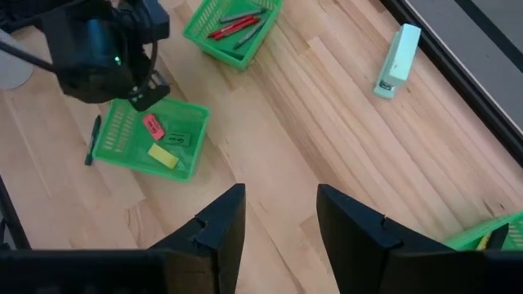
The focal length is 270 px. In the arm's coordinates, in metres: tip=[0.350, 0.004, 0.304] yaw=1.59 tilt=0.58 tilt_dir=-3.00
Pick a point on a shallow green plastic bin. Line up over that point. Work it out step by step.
Shallow green plastic bin: at (124, 143)
Spot straight below the gripper: (282, 204)
Offset right in the picture ≈ -0.256 m
Offset up in the picture ≈ 0.098 m
Picture right, in the arm's axes = (cos(yaw), sin(yaw)) = (cos(1.59), sin(1.59)) = (-0.019, 1.000)
Picture up, in the arm's axes = (-sin(yaw), cos(yaw)) = (-1.000, -0.019)
Move = offset right × picture right + offset up × picture up = -0.256 × (-0.019, 1.000) + 0.098 × (-1.000, -0.019) = (-0.093, -0.258) m
Goal = tip + move = (0.350, 0.004) + (-0.093, -0.258) = (0.257, -0.254) m
Distance to move = √((-0.093)² + (-0.258)²) = 0.274 m
Already lined up (within 0.02 m)? 0.274 ≥ 0.02, so no
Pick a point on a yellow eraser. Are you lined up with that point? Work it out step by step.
Yellow eraser: at (158, 153)
Spot straight below the gripper: (282, 204)
Offset right in the picture ≈ -0.198 m
Offset up in the picture ≈ 0.080 m
Picture right, in the arm's axes = (cos(yaw), sin(yaw)) = (cos(1.59), sin(1.59)) = (-0.019, 1.000)
Picture up, in the arm's axes = (-sin(yaw), cos(yaw)) = (-1.000, -0.019)
Move = offset right × picture right + offset up × picture up = -0.198 × (-0.019, 1.000) + 0.080 × (-1.000, -0.019) = (-0.076, -0.200) m
Goal = tip + move = (0.350, 0.004) + (-0.076, -0.200) = (0.274, -0.196) m
Distance to move = √((-0.076)² + (-0.200)²) = 0.214 m
Lined up (within 0.02 m)? 0.214 ≥ 0.02, so no
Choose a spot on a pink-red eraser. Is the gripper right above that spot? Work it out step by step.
Pink-red eraser: at (155, 129)
Spot straight below the gripper: (282, 204)
Offset right in the picture ≈ -0.206 m
Offset up in the picture ≈ 0.121 m
Picture right, in the arm's axes = (cos(yaw), sin(yaw)) = (cos(1.59), sin(1.59)) = (-0.019, 1.000)
Picture up, in the arm's axes = (-sin(yaw), cos(yaw)) = (-1.000, -0.019)
Move = offset right × picture right + offset up × picture up = -0.206 × (-0.019, 1.000) + 0.121 × (-1.000, -0.019) = (-0.117, -0.208) m
Goal = tip + move = (0.350, 0.004) + (-0.117, -0.208) = (0.233, -0.204) m
Distance to move = √((-0.117)² + (-0.208)²) = 0.239 m
Lined up (within 0.02 m)? 0.239 ≥ 0.02, so no
